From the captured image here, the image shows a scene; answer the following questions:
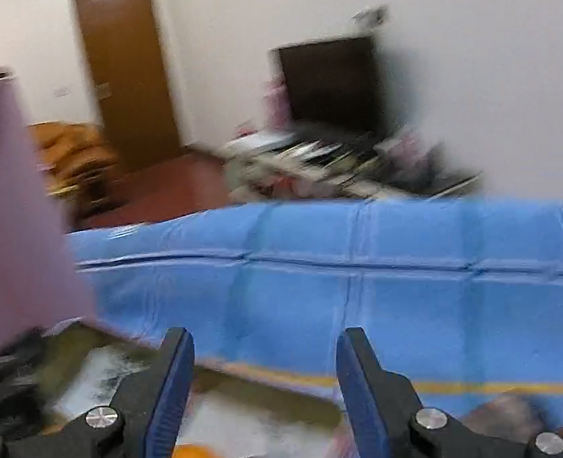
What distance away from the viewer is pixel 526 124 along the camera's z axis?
118.1cm

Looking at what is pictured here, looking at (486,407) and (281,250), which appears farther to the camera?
(281,250)

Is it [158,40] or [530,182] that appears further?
[158,40]

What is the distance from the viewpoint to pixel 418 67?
1505mm

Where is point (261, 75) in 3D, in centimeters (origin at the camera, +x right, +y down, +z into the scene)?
(-12.8, -101.9, 262.0)

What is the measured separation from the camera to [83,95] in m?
3.766

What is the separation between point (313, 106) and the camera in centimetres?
198.5

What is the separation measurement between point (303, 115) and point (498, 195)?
1091mm

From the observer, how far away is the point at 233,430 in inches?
8.07

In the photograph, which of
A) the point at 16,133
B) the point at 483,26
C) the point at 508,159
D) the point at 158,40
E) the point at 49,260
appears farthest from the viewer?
the point at 158,40

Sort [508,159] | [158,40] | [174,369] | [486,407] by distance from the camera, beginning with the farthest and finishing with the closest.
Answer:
1. [158,40]
2. [508,159]
3. [486,407]
4. [174,369]

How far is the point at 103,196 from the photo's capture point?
3.056 m

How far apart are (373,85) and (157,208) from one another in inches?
79.35

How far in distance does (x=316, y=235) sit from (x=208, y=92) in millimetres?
3496

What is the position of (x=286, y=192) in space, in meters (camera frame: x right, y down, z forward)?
(0.028, -0.181, 2.080)

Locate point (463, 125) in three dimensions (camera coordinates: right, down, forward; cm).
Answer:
(68.9, -38.7, 141.8)

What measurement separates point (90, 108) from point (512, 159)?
12.853 feet

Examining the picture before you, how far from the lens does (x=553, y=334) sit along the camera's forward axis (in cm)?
20.9

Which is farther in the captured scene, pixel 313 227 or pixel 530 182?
pixel 530 182

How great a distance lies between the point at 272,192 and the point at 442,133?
1012 mm

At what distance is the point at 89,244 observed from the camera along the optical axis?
40.5 cm

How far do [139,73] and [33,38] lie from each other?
4.083ft

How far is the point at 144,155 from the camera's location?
423.9cm
